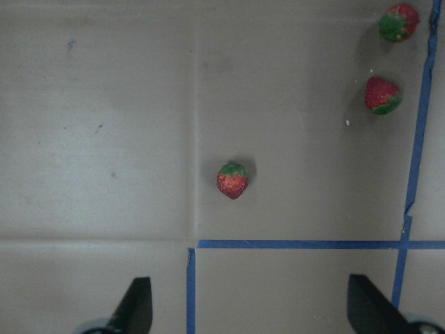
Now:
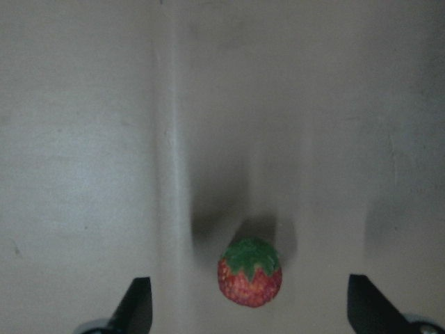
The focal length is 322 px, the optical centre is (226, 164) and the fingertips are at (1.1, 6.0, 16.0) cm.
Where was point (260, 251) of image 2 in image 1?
[237, 167]
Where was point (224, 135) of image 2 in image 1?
[220, 113]
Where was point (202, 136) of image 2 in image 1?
[209, 113]
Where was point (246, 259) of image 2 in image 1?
[230, 169]
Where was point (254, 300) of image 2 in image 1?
[234, 189]
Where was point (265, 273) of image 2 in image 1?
[239, 176]
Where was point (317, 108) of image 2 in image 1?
[264, 100]
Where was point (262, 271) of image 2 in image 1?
[238, 175]
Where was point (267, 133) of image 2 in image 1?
[240, 113]
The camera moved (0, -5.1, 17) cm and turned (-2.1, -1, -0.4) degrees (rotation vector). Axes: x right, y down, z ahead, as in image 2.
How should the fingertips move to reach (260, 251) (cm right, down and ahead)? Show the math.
Match in image 1: (237, 167)
Lens distortion: small
Corrected for the turn = (237, 167) rotated by (2.1, 1, 0.4) degrees = (243, 155)
Shift in y = 155 - 251 = -96 px
Pixels from centre = 155 - 164 = -9 px
Depth = (focal length * move down - pixels from centre * move ahead) / shift = (322 * (-5.1) - (-9) * 17) / (-96) = (-1642.2 - (-153)) / (-96) = -1489.2 / (-96) = 15.5 cm
Right of the camera = (x - centre x) * depth / focal length = (260 - 226) * 15.5 / 322 = 1.6 cm
Down from the camera = (y - centre y) * depth / focal length = (251 - 164) * 15.5 / 322 = 4.2 cm
Offset = (right, down, depth) - fingertips = (1.6, 4.2, 15.5) - (1.1, 6.0, 16.0) = (0.5, -1.8, -0.5) cm
Is that point where the fingertips would close? no
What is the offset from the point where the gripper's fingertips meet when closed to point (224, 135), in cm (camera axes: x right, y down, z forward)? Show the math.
Match in image 1: (220, 113)
Lens distortion: small
Corrected for the turn = (220, 113) rotated by (2.1, 1, 0.4) degrees = (226, 101)
Shift in y = 101 - 135 = -34 px
Pixels from centre = 101 - 164 = -63 px
Depth = (focal length * move down - pixels from centre * move ahead) / shift = (322 * (-5.1) - (-63) * 17) / (-34) = (-1642.2 - (-1071)) / (-34) = -571.2 / (-34) = 16.8 cm
Right of the camera = (x - centre x) * depth / focal length = (224 - 226) * 16.8 / 322 = -0.1 cm
Down from the camera = (y - centre y) * depth / focal length = (135 - 164) * 16.8 / 322 = -1.5 cm
Offset = (right, down, depth) - fingertips = (-0.1, -1.5, 16.8) - (1.1, 6.0, 16.0) = (-1.2, -7.5, 0.8) cm
Is that point where the fingertips would close? no
